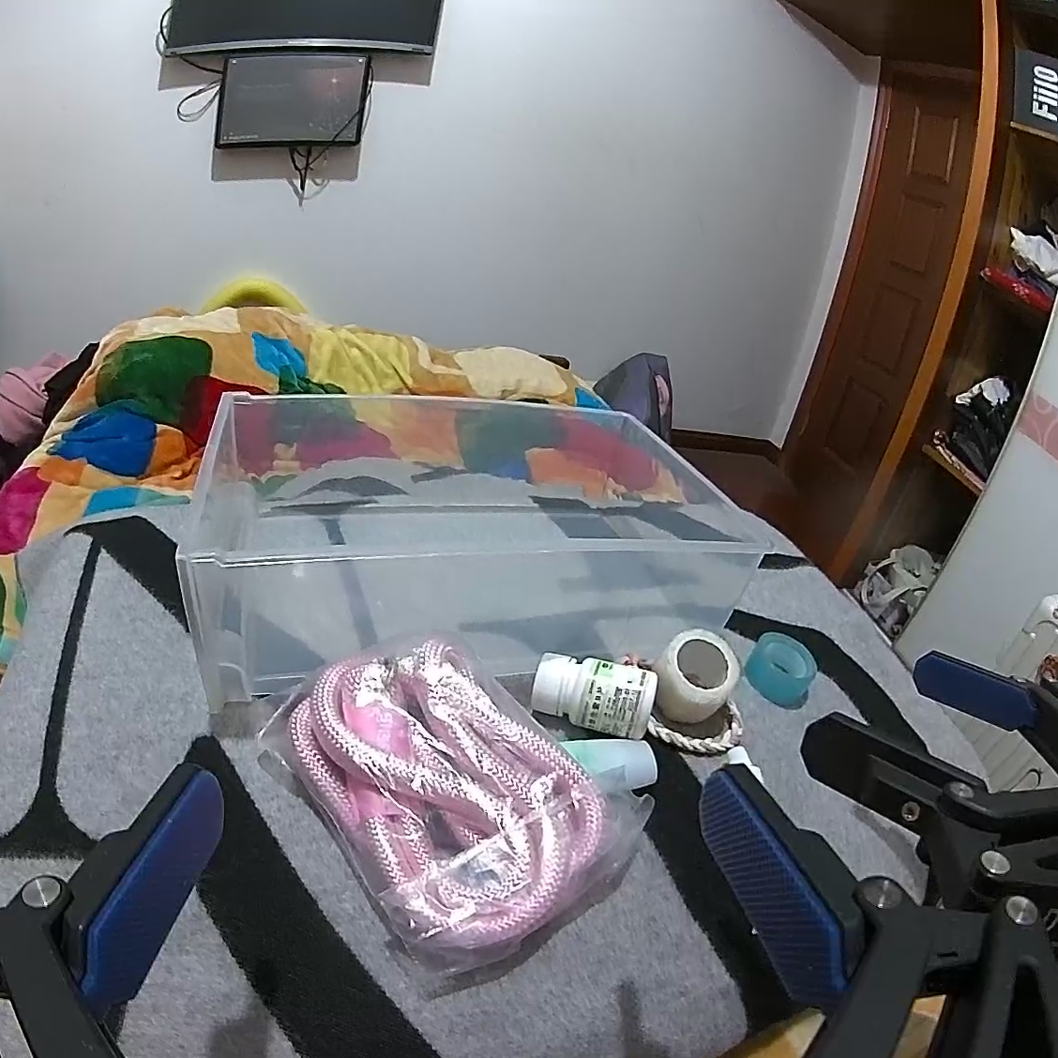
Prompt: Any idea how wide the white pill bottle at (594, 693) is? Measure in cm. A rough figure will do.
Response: about 3 cm

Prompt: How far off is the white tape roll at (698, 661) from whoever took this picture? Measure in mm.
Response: about 253 mm

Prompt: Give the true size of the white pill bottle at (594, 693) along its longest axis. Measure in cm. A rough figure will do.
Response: about 5 cm

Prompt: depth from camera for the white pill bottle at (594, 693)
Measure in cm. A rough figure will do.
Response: about 22 cm

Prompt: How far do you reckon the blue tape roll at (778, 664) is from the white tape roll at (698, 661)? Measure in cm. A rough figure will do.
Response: about 6 cm

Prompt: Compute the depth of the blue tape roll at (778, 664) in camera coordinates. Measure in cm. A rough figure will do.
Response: about 28 cm

